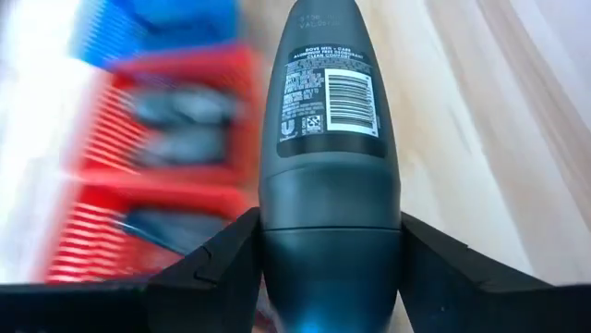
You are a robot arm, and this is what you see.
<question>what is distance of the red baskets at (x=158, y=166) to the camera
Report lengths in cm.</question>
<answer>26.9 cm from the camera.</answer>
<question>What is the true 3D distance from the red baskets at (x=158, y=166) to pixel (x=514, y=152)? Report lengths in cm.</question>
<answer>About 32.9 cm, straight-line.</answer>
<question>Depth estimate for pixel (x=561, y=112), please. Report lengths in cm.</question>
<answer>Pixel (x=561, y=112) sits about 28.1 cm away.</answer>
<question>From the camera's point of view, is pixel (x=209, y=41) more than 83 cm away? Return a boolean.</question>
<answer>false</answer>
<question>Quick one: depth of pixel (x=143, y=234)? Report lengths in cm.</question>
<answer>It's about 28.8 cm away.</answer>
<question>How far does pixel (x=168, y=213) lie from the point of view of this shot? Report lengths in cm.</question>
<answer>Roughly 28.8 cm.</answer>
